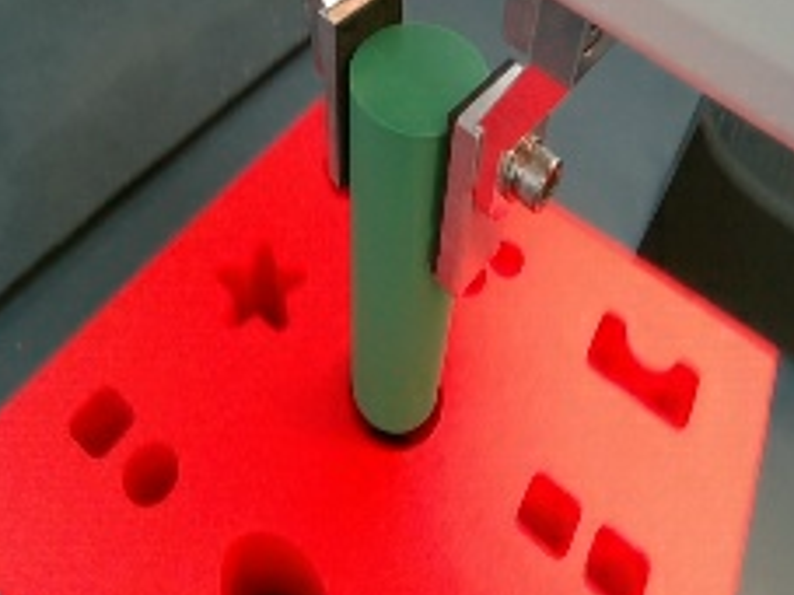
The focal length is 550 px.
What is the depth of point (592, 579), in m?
0.198
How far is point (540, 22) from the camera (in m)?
0.099
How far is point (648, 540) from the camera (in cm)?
18.4
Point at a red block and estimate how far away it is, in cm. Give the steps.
Position in the image: (550, 572)
Edges: (18, 394), (747, 529)
Apparent size = sqrt((747 - 18)^2 + (529 - 394)^2) = 741 px
Physical size ≈ 25.7 cm
Depth = focal length * physical size / apparent size = 550 * 25.7 / 741 = 19.1 cm
